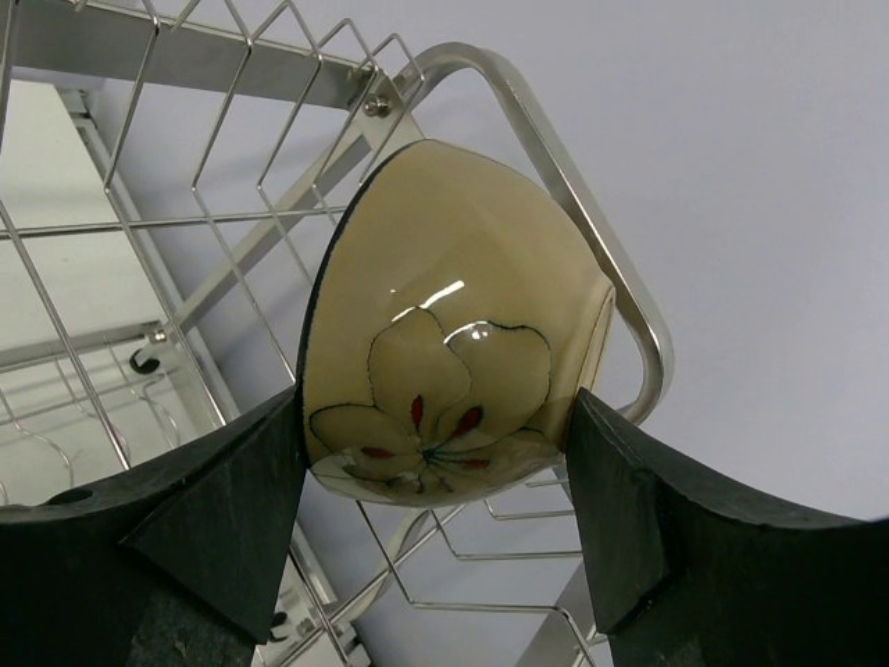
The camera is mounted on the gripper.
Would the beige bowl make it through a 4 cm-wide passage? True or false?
False.
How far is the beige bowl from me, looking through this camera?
12.1 cm.
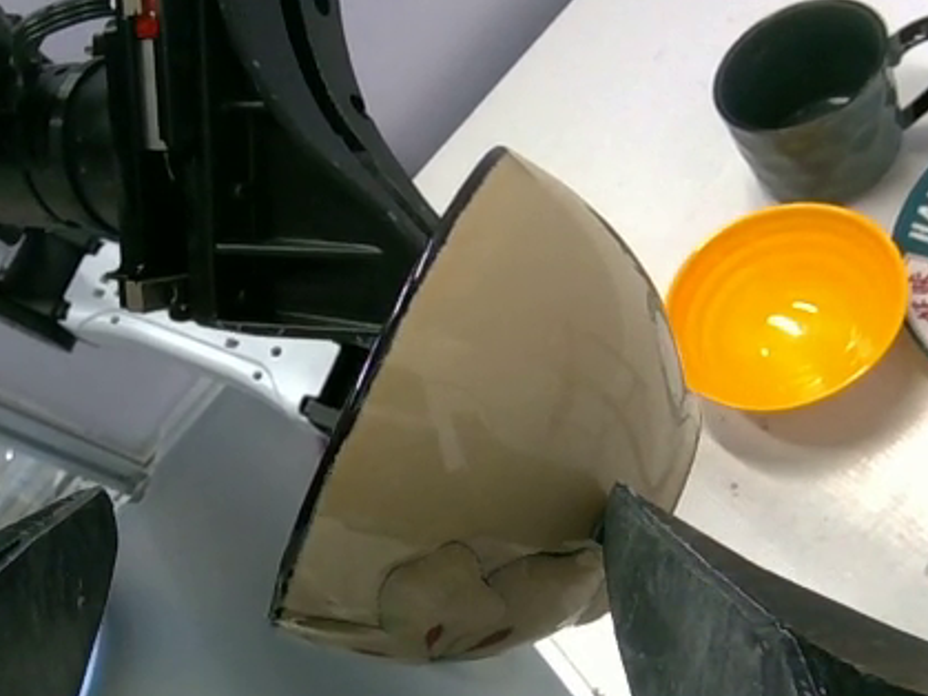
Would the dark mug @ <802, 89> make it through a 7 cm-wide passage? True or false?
False.
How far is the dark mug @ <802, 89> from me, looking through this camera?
52.5 cm.
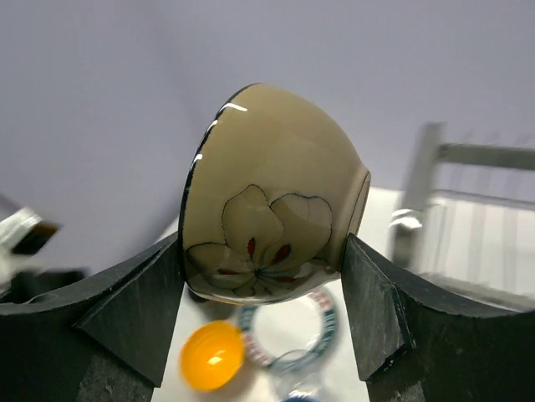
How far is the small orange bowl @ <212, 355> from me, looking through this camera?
64.3 cm.
